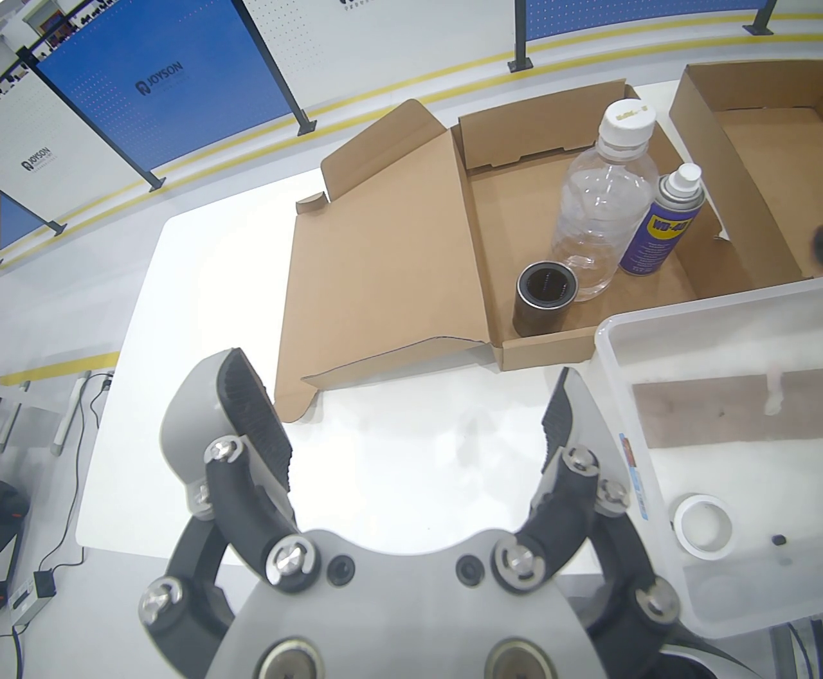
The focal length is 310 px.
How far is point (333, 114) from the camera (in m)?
2.163
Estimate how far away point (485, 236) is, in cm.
38.8
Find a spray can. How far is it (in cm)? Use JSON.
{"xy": [681, 197], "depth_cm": 23.2}
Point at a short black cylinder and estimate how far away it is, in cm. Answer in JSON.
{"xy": [547, 286], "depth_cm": 28.4}
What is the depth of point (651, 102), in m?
0.402
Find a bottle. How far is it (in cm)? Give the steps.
Pixel: (609, 184)
Edge pixels: (567, 266), (652, 108)
Size in the image = sqrt((652 - 567)**2 + (266 - 108)**2) = 179 px
Real size ~ 12.6 cm
Distance from the camera = focal length * real size / size in the image = 310 * 12.6 / 179 = 21.8 cm
